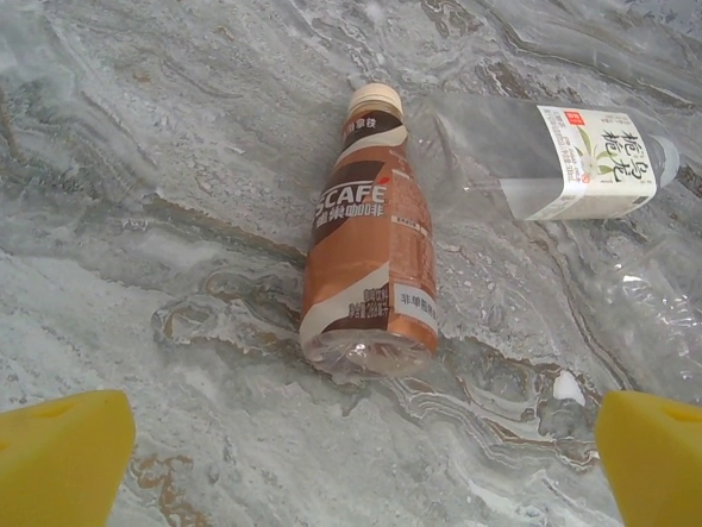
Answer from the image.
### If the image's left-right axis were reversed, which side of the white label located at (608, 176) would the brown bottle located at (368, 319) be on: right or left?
Right

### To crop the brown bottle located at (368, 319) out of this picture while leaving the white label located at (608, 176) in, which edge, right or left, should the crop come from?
Left

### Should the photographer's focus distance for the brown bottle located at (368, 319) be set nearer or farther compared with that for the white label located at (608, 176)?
Nearer

